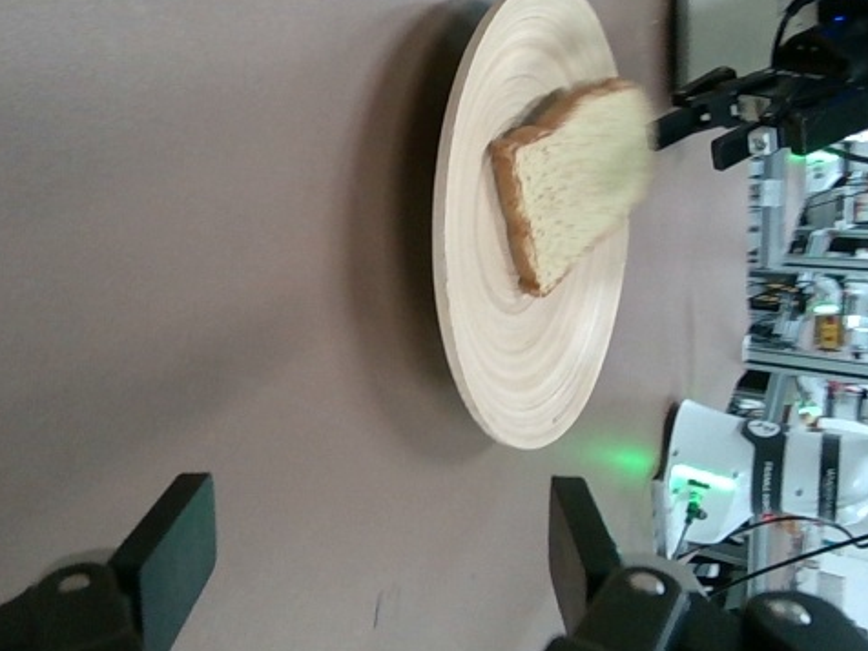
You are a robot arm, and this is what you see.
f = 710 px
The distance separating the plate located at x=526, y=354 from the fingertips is thirty-three centimetres.
